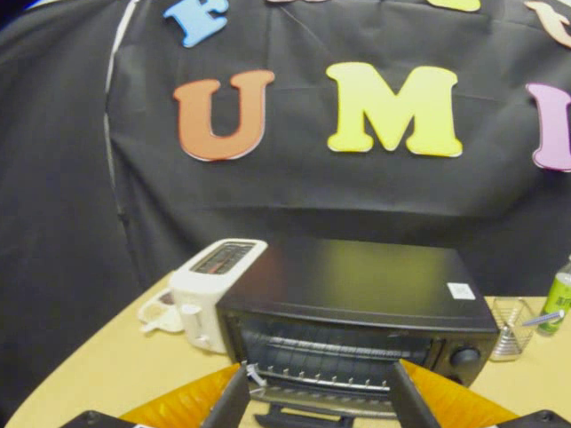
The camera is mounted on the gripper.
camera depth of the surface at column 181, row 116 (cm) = 79.3
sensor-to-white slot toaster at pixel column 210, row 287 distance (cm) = 41.5
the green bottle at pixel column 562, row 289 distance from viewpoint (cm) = 33.5
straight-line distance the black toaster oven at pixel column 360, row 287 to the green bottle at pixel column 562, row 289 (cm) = 44.4
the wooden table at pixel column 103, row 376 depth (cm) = 36.5
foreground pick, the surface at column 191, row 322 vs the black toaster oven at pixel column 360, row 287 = black toaster oven at pixel column 360, row 287
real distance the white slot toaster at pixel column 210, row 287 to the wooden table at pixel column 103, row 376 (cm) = 31.6
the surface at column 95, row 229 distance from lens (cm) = 77.1
